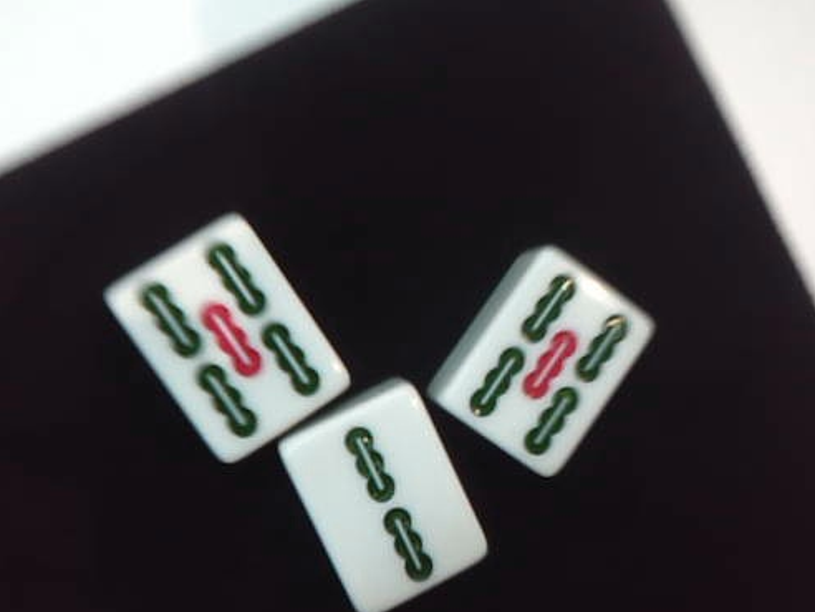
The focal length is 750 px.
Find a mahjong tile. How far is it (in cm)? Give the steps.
Position in the image: (212, 312)
Endpoints: (167, 248), (289, 426)
Size in pixels = √((289 - 167)² + (426 - 248)²) = 216 px
Actual size ≈ 4.4 cm
Depth = focal length · actual size / size in pixels = 750 · 4.4 / 216 = 15.3 cm
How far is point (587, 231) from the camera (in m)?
0.192
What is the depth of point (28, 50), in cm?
17.2
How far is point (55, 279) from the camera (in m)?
0.171
